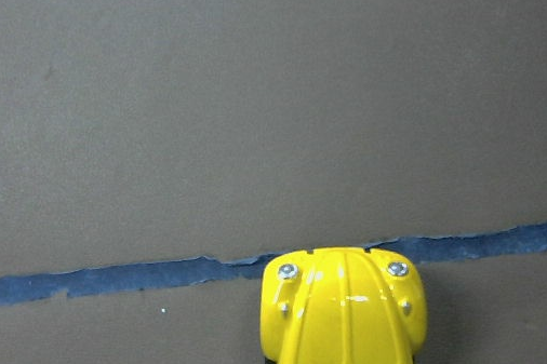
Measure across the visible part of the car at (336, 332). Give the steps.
Physical span ≈ 4.6 cm
Edge pixels: (259, 332), (426, 332)
Span in the image = 426 - 259 = 167 px
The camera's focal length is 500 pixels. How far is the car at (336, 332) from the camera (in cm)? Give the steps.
Distance from the camera = focal length × physical span / span in the image = 500 × 4.6 / 167 = 13.8 cm
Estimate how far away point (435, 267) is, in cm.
17.2
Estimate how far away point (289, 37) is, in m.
0.189
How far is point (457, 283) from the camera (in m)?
0.171
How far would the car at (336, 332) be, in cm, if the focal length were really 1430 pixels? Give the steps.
Distance from the camera = focal length × physical span / span in the image = 1430 × 4.6 / 167 = 39.4 cm
